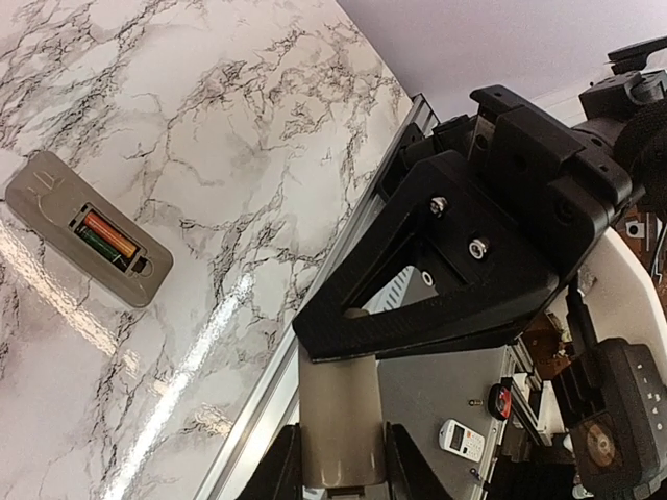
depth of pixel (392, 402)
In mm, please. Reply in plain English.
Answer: Somewhere near 397 millimetres.
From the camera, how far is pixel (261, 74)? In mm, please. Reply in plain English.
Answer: Pixel (261, 74) sits about 350 millimetres away.
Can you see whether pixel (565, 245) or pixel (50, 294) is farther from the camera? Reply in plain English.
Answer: I'd go with pixel (50, 294).
